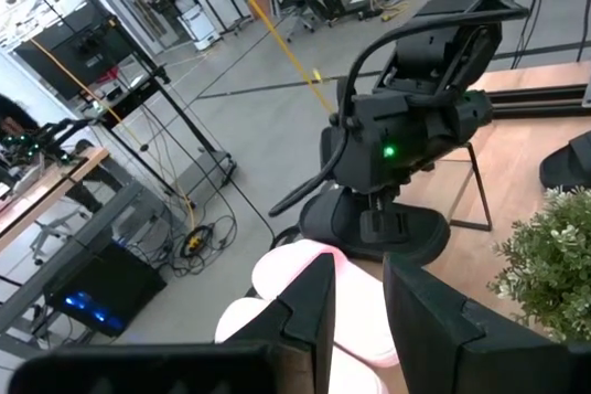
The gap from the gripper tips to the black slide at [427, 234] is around 30.8 cm.
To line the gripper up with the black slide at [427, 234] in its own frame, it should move 10.4 cm to the right and 11.5 cm down.
